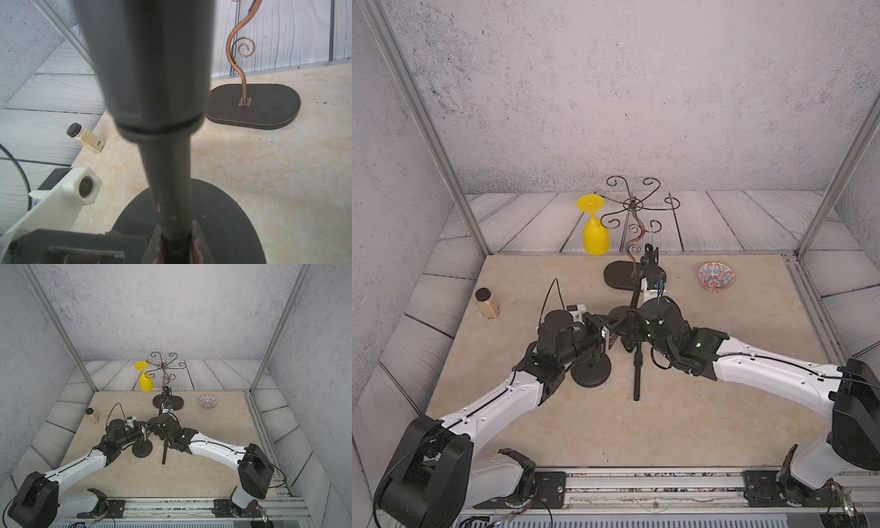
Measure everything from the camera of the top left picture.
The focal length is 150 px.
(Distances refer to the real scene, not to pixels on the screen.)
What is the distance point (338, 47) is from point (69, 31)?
77.6 centimetres

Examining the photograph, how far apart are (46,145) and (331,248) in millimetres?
701

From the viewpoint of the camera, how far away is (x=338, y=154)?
25.3 centimetres

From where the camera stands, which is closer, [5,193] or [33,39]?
[5,193]

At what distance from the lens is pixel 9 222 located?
394 millimetres

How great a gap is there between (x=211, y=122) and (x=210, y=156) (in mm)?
95

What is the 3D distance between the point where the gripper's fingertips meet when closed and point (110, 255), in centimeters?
5.0

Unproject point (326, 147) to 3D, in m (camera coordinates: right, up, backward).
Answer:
(0.275, -0.026, -0.266)

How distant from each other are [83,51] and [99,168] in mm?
411

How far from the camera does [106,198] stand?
0.391 meters

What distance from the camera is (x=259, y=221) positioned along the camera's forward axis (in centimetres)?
24.3

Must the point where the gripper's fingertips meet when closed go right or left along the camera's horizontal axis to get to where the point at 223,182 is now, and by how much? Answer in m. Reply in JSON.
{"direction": "right", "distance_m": 0.096}

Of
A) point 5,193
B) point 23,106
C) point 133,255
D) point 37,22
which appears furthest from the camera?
point 37,22

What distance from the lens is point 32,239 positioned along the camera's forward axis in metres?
0.093

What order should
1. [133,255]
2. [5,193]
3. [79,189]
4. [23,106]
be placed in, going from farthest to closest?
[23,106] → [5,193] → [79,189] → [133,255]

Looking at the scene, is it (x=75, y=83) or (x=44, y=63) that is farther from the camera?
(x=75, y=83)

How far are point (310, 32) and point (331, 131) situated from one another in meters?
0.234

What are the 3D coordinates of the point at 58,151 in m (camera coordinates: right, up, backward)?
(-0.398, -0.061, -0.506)

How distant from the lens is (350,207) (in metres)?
0.212

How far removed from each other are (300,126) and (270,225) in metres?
0.196

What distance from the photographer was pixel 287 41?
385mm

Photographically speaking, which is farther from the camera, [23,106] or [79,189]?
[23,106]

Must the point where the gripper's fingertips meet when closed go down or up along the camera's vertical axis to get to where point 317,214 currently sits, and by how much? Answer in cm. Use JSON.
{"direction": "down", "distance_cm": 6.4}

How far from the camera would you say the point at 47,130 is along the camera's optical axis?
0.482m

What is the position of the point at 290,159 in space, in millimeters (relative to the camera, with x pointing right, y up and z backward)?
(220, -49, -277)

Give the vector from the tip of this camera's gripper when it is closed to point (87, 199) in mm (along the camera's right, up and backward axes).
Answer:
(-98, -12, -66)

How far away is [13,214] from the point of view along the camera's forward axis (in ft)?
1.317
